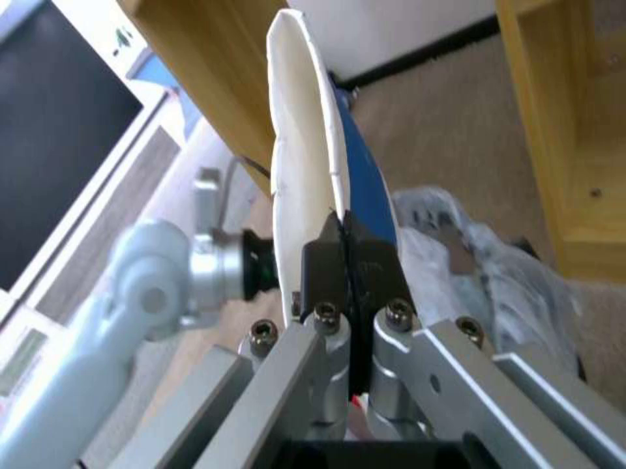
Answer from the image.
> What's the depth of the spot at (91, 360) in this frame in cm? Reply in plain English.
Seen from the camera, the spot at (91, 360) lies at a depth of 30.7cm.
> Say the depth of the spot at (130, 342). Answer in cm. Reply in plain English.
The spot at (130, 342) is at a depth of 31.7cm.
> Hey, which is nearer the camera, the spot at (353, 102) or the spot at (40, 402)? Reply in plain English.
Of the spot at (353, 102) and the spot at (40, 402), the shallower in depth is the spot at (40, 402).
